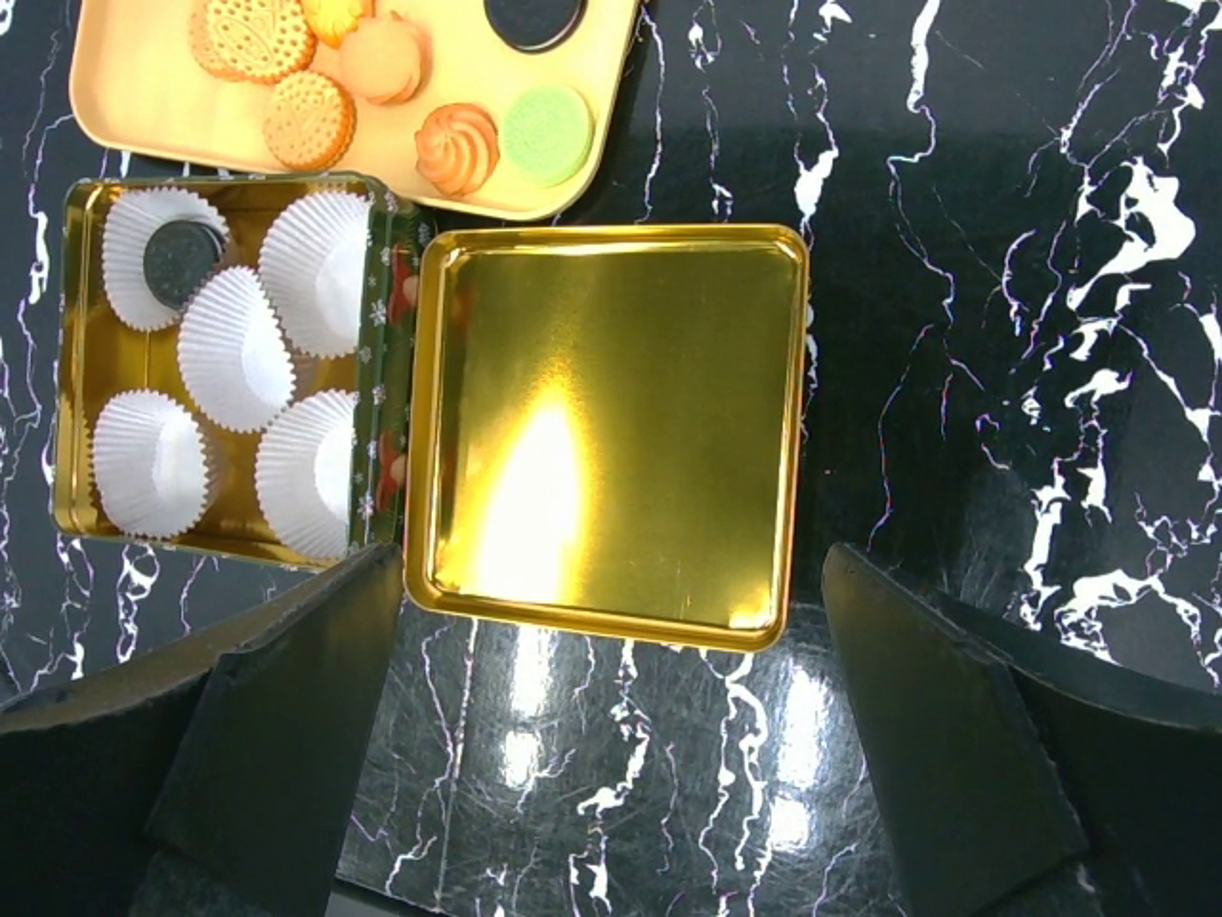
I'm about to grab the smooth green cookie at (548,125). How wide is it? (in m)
0.040 m
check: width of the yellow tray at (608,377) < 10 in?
Yes
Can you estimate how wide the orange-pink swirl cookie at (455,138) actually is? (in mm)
39 mm
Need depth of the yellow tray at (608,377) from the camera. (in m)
0.332 m
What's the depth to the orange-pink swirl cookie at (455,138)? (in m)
0.334 m
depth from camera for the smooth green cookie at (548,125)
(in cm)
32.7 cm
